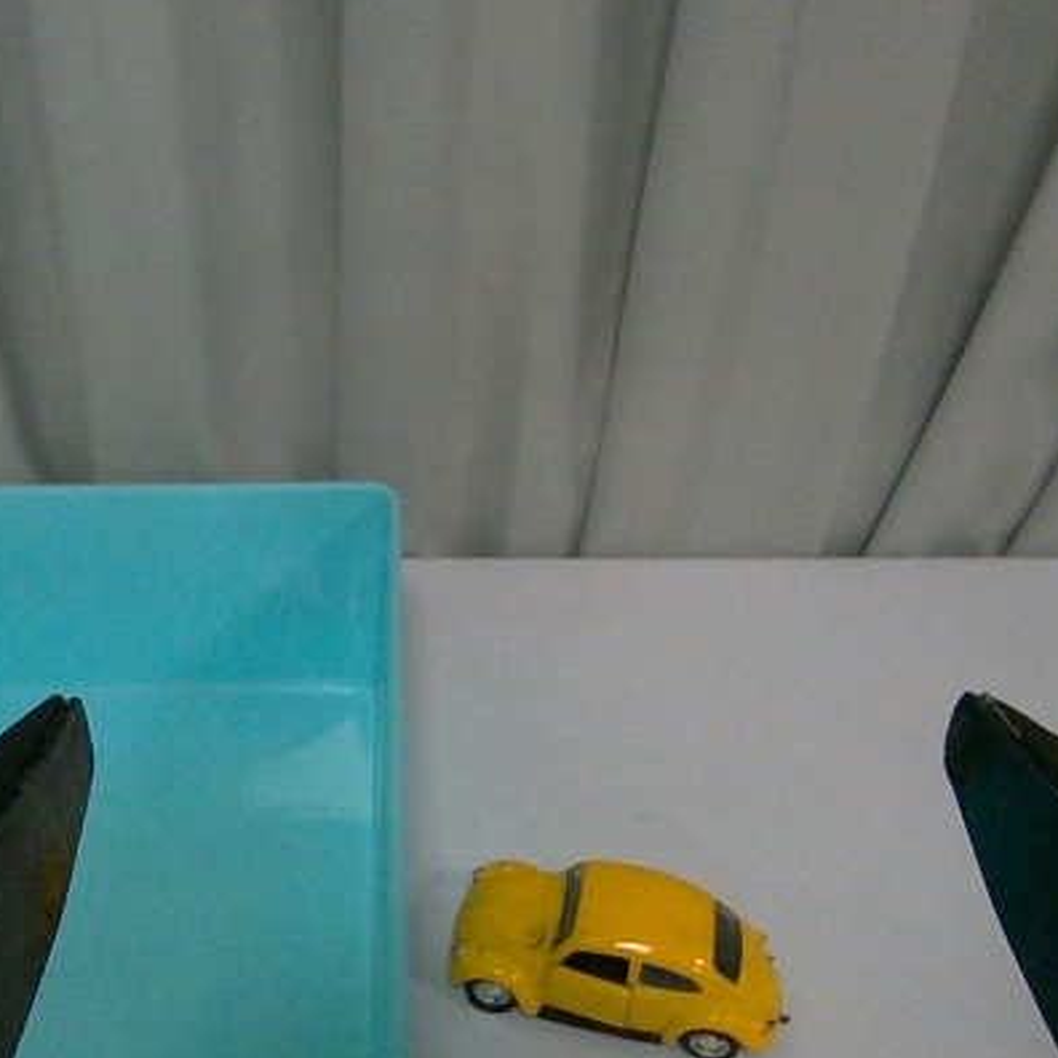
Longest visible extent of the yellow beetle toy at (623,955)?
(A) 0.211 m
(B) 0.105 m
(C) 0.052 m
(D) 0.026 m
(B)

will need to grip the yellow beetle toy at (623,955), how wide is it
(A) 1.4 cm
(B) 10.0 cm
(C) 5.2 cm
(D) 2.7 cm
(C)

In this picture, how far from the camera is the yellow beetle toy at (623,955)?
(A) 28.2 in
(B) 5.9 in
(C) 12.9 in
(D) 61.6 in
(C)

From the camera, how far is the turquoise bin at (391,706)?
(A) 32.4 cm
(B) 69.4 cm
(A)

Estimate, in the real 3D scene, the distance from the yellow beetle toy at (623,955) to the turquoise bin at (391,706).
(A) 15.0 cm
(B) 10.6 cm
(B)

